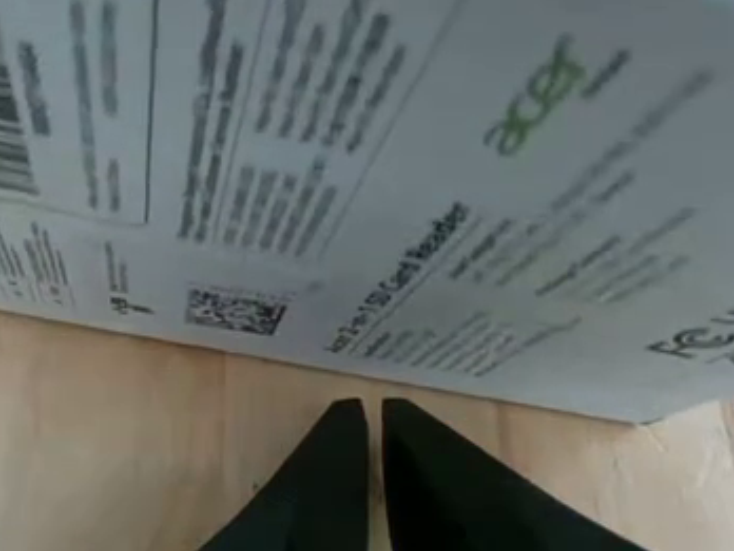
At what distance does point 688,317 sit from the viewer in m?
0.08

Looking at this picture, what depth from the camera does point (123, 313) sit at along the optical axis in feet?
0.30

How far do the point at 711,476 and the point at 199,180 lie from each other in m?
0.11

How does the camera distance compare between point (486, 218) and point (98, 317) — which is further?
point (98, 317)

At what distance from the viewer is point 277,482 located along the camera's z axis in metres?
0.07

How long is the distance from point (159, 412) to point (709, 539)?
9.4cm

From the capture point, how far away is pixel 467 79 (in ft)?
0.16

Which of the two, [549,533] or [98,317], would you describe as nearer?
[549,533]

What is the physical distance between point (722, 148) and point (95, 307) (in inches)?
2.94

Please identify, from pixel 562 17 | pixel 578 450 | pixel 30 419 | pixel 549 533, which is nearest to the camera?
pixel 562 17

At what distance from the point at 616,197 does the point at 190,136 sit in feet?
0.12

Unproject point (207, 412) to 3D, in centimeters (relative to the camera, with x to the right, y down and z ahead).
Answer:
(-2.4, 2.0, 9.9)

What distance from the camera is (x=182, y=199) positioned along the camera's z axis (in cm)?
6.5

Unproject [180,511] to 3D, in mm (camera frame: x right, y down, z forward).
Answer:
(-26, 33, 92)

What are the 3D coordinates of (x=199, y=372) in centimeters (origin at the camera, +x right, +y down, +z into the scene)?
(-2.6, 1.5, 10.1)

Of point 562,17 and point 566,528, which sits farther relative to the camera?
point 566,528

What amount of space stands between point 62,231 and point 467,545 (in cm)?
5.3

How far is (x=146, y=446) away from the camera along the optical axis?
94 mm

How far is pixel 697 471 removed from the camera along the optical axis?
0.401 feet

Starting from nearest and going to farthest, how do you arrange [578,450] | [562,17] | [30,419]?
[562,17] → [30,419] → [578,450]

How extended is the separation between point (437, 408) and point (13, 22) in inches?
3.35

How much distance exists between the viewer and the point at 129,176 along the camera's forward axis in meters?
0.06

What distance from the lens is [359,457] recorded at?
3.30 inches
